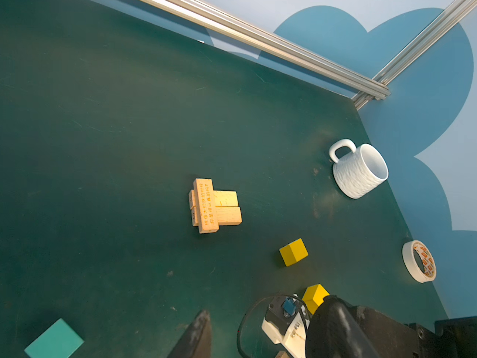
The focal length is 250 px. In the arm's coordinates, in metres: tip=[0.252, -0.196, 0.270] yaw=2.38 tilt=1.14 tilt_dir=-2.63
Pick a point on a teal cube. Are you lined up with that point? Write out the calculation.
Teal cube: pixel (57, 343)
Where the gripper would land, going straight down: (141, 344)
Offset right in the picture ≈ -0.074 m
Offset up in the picture ≈ 0.000 m
Picture right, in the arm's axes = (cos(yaw), sin(yaw)) = (cos(2.38), sin(2.38)) = (-0.724, 0.690)
Picture up, in the arm's axes = (-sin(yaw), cos(yaw)) = (-0.690, -0.724)
Move = offset right × picture right + offset up × picture up = -0.074 × (-0.724, 0.690) + 0.000 × (-0.690, -0.724) = (0.054, -0.051) m
New position = tip + move = (0.252, -0.196) + (0.054, -0.051) = (0.306, -0.247) m
Distance to move = √(0.054² + (-0.051)²) = 0.074 m
Lined up (within 0.02 m)? 0.074 ≥ 0.02, so no
